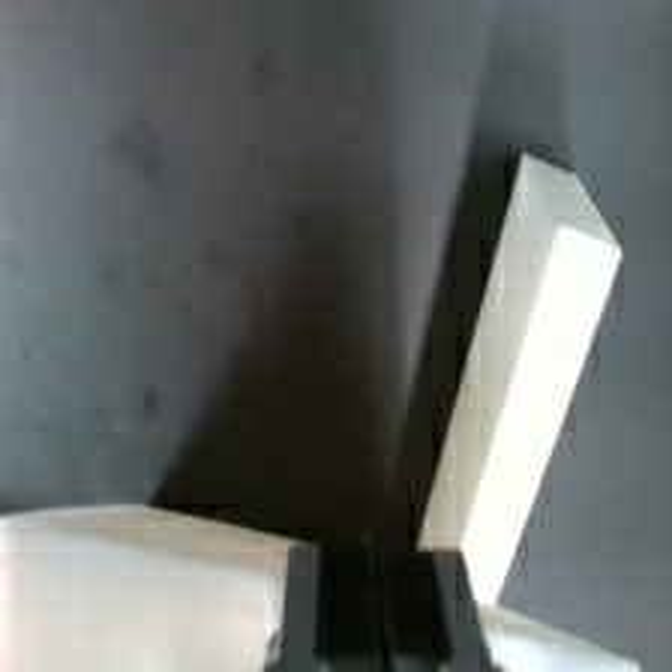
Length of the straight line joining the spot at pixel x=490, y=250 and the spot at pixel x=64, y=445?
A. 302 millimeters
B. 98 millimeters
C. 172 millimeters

C

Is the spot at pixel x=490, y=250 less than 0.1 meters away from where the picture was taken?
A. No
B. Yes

A

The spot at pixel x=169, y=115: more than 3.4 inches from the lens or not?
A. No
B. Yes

B

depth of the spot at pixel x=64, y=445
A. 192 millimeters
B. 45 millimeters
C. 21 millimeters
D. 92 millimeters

A

